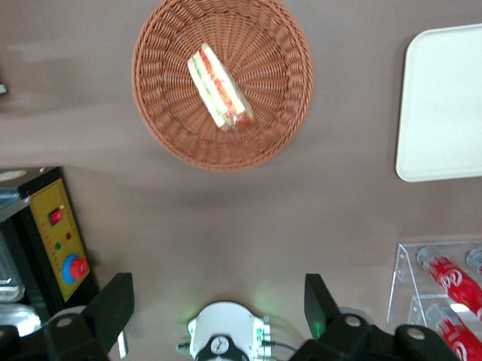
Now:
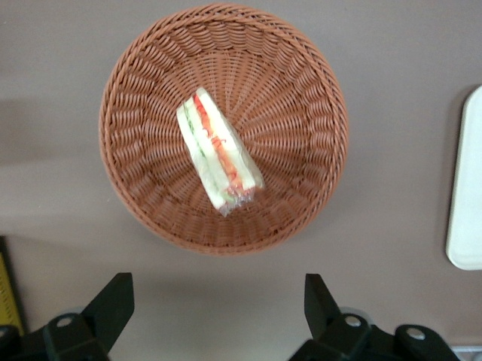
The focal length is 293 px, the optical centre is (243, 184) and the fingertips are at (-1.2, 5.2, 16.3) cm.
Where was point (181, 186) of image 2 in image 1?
[192, 122]
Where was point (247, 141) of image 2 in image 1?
[240, 84]
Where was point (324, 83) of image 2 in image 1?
[294, 37]
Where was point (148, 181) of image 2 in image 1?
[168, 118]
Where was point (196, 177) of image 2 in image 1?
[204, 114]
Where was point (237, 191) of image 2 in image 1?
[233, 114]
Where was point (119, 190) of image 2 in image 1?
[148, 123]
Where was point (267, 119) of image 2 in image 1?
[255, 66]
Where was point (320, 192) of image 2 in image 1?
[294, 120]
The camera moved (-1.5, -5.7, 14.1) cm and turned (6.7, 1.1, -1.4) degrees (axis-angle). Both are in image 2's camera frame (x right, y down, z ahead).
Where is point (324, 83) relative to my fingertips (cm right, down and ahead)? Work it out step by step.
Same point in image 1: (294, 37)
Lens distortion: small
Corrected for the turn = (294, 37) rotated by (-6.7, -1.1, 1.4) degrees = (289, 79)
Shift in x = 289 - 324 = -35 px
Pixels from centre = 289 - 243 = 46 px
Depth = (focal length * move right - pixels from centre * move ahead) / shift = (293 * (-1.5) - 46 * 14.1) / (-35) = (-439.5 - 648.6) / (-35) = -1088.1 / (-35) = 31.1 cm
Right of the camera = (x - centre x) * depth / focal length = (324 - 243) * 31.1 / 293 = 8.6 cm
Down from the camera = (y - centre y) * depth / focal length = (83 - 184) * 31.1 / 293 = -10.7 cm
From the fingertips = (right, down, depth) - fingertips = (8.6, -10.7, 31.1) - (-1.2, 5.2, 16.3) = (9.8, -15.9, 14.8) cm
Is that point where the fingertips would close? no
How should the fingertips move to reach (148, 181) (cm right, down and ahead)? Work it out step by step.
Same point in image 1: (168, 118)
Lens distortion: small
Corrected for the turn = (168, 118) rotated by (-6.7, -1.1, 1.4) degrees = (165, 151)
Shift in y = 151 - 181 = -30 px
Pixels from centre = 151 - 184 = -33 px
Depth = (focal length * move down - pixels from centre * move ahead) / shift = (293 * (-5.7) - (-33) * 14.1) / (-30) = (-1670.1 - (-465.3)) / (-30) = -1204.8 / (-30) = 40.2 cm
Right of the camera = (x - centre x) * depth / focal length = (148 - 243) * 40.2 / 293 = -13.0 cm
Down from the camera = (y - centre y) * depth / focal length = (181 - 184) * 40.2 / 293 = -0.4 cm
From the fingertips = (right, down, depth) - fingertips = (-13.0, -0.4, 40.2) - (-1.2, 5.2, 16.3) = (-11.8, -5.6, 23.9) cm
Is that point where the fingertips would close? no
